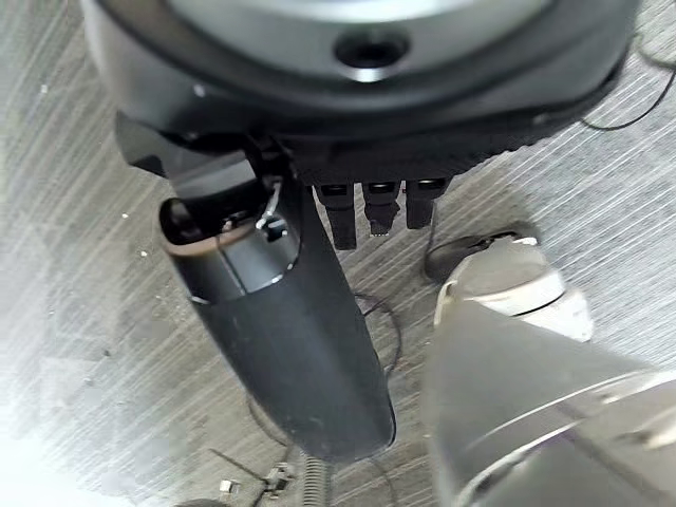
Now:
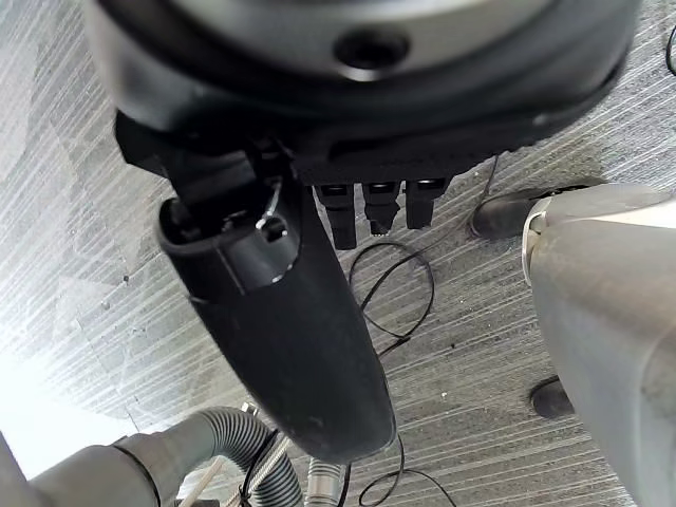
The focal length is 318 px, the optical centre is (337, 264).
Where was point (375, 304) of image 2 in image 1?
hidden
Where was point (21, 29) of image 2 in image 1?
out of view
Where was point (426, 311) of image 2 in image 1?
[396, 355]
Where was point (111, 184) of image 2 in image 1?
[85, 263]
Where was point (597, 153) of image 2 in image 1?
[521, 200]
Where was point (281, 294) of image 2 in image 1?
on the gripper
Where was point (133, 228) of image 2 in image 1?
[110, 303]
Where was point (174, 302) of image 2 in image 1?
[156, 372]
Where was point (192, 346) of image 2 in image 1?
[178, 414]
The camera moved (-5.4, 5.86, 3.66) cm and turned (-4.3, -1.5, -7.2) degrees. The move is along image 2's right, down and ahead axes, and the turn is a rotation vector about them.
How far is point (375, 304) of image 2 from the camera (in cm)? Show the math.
Match in image 1: hidden, so can't triangulate
Depth ≈ 63.5 cm
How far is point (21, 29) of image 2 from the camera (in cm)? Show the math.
Match in image 1: out of view, so can't triangulate
Depth ≈ 81.6 cm
